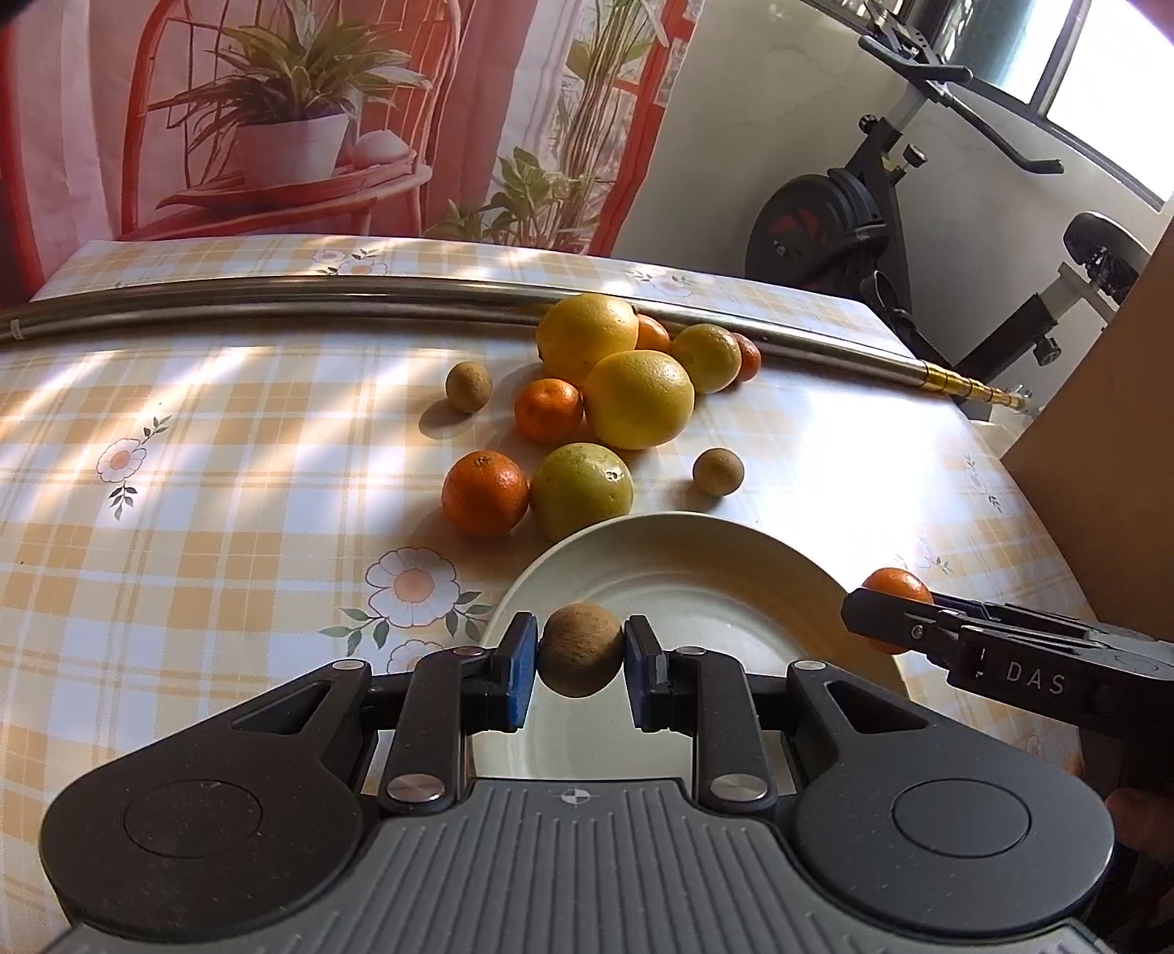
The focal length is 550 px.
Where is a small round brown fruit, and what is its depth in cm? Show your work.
Pixel: (580, 650)
Edge pixels: (578, 698), (584, 602)
Span in the image = √((584 − 578)² + (698 − 602)²) = 96 px
Real span ≈ 2.5 cm
Depth = focal length × real span ÷ span in the image = 550 × 2.5 ÷ 96 = 14.3 cm
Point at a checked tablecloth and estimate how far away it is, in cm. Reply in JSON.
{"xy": [221, 456], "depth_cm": 23.3}
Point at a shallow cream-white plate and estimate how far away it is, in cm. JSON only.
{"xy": [683, 544], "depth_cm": 24.6}
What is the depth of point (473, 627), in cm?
21.6
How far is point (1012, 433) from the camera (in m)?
0.58
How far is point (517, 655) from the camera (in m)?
0.11
